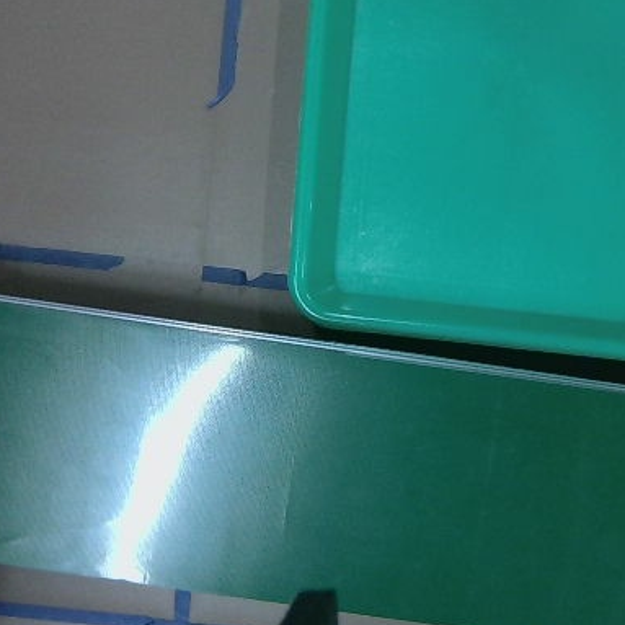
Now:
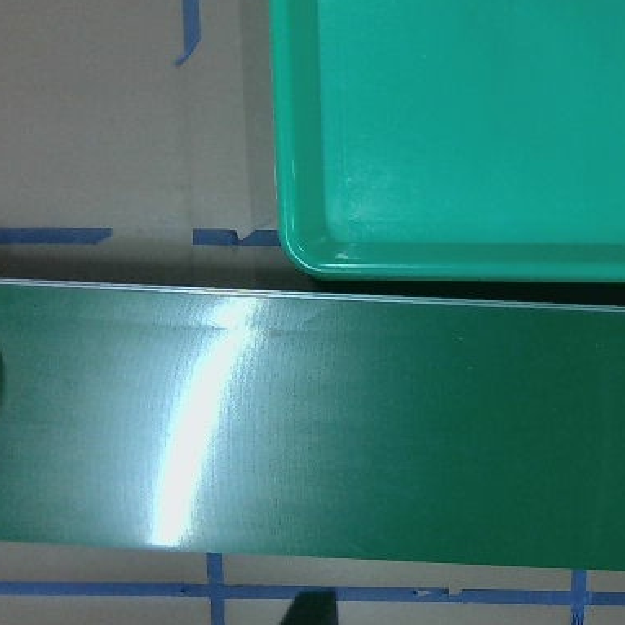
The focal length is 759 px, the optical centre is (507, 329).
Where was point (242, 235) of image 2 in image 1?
[251, 277]
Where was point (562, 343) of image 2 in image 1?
[552, 414]
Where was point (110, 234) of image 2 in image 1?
[121, 262]
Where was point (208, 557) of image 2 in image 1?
[176, 594]
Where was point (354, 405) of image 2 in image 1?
[343, 455]
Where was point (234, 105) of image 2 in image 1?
[258, 151]
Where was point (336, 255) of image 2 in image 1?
[342, 305]
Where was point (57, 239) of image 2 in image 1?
[70, 261]
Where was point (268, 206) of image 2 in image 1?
[280, 251]
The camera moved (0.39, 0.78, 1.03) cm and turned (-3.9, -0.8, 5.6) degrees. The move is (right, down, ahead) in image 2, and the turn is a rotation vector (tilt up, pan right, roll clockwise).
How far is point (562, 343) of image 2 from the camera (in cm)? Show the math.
Match in image 1: (552, 414)
Lens distortion: small
Without the rotation = (552, 414) rotated by (3.9, 0.8, -5.6) degrees = (568, 357)
Shift in y = 357 - 343 = 14 px
Pixels from centre = 357 - 329 = 28 px
Depth = (focal length × move down - pixels from centre × move ahead) / shift = (759 × 0.78 - 28 × 1.03) / 14 = (592.02 - 28.84) / 14 = 563.18 / 14 = 40.2 cm
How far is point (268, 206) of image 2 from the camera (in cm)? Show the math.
Match in image 1: (280, 251)
Lens distortion: small
Without the rotation = (280, 251) rotated by (3.9, 0.8, -5.6) degrees = (281, 221)
Shift in y = 221 - 206 = 15 px
Pixels from centre = 221 - 329 = -108 px
Depth = (focal length × move down - pixels from centre × move ahead) / shift = (759 × 0.78 - (-108) × 1.03) / 15 = (592.02 - (-111.24)) / 15 = 703.26 / 15 = 46.9 cm
